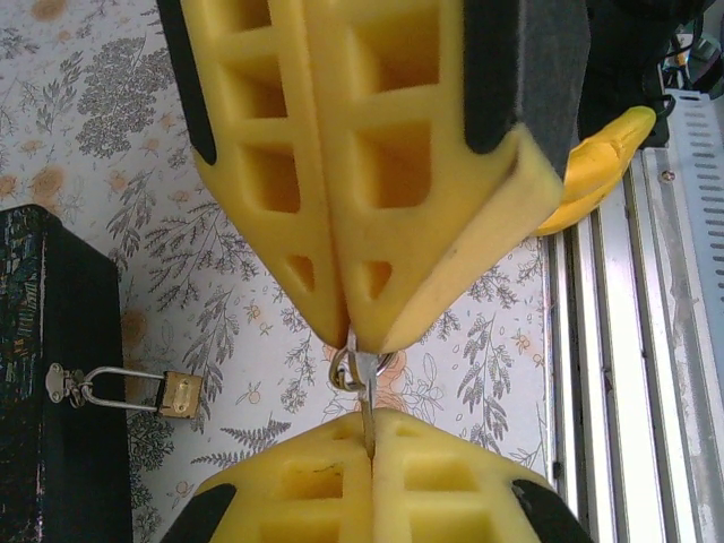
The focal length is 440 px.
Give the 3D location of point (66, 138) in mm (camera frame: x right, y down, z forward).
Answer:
(-286, -128, 416)

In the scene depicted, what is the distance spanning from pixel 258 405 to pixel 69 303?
140 mm

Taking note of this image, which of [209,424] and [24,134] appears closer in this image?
[209,424]

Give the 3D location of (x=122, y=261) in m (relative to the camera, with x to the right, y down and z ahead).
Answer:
(-0.201, -0.009, 0.362)

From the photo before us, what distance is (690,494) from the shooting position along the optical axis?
276 mm

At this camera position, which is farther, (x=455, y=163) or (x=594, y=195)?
(x=594, y=195)

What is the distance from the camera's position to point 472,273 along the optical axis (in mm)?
65

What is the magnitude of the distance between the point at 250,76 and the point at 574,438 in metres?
0.315

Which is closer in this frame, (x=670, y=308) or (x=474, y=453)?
(x=474, y=453)

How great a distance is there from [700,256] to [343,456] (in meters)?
0.377

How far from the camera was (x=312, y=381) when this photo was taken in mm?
317

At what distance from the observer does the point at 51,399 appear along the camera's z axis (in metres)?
0.240

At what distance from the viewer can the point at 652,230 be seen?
34.7cm

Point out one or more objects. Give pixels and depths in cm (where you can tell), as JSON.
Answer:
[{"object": "tiny brass padlock", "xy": [179, 395], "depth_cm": 29.9}, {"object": "small silvery key", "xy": [367, 379]}, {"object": "starry-night box", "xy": [57, 372], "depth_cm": 24.9}]

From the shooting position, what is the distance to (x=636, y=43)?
1.155ft

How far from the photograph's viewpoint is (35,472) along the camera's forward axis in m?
0.222

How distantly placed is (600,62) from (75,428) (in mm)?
483

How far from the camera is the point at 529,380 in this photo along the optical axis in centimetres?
31.0
